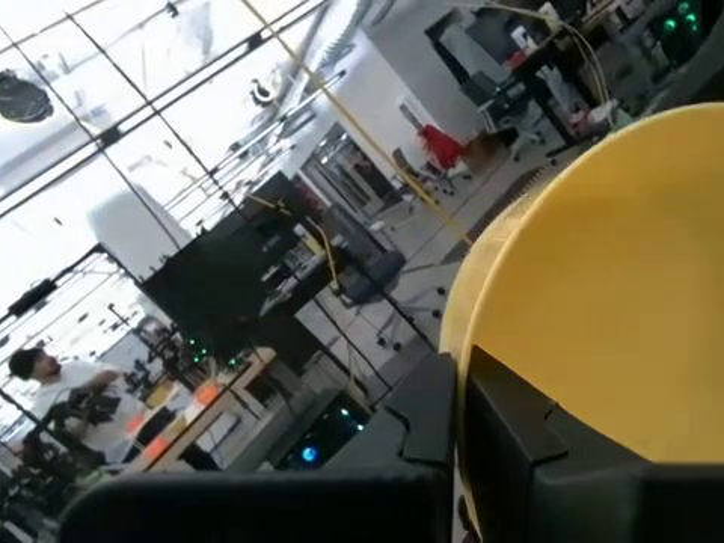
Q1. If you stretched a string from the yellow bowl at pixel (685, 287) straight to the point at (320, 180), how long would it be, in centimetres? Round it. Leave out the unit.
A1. 462

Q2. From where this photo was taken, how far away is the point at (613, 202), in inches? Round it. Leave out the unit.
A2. 5

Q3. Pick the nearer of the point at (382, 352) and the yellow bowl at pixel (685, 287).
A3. yellow bowl at pixel (685, 287)

